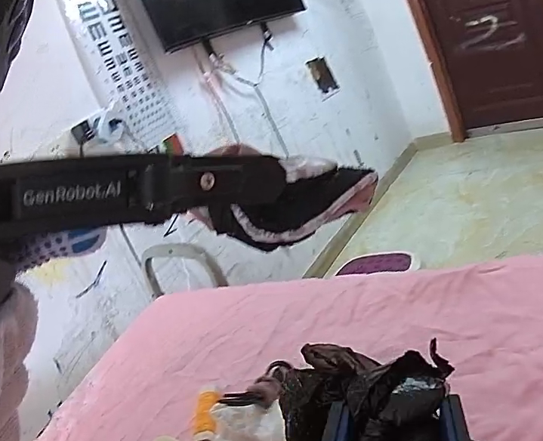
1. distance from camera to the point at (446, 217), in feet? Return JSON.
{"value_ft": 6.8}
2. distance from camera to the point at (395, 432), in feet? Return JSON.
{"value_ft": 0.3}
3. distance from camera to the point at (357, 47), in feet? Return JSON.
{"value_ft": 8.7}
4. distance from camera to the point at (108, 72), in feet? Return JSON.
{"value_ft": 4.5}
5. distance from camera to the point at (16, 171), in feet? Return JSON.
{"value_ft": 0.4}
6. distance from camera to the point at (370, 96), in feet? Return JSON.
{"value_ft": 8.8}
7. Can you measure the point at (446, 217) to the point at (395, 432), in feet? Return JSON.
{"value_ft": 7.0}
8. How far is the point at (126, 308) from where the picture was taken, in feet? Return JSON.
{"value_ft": 4.4}
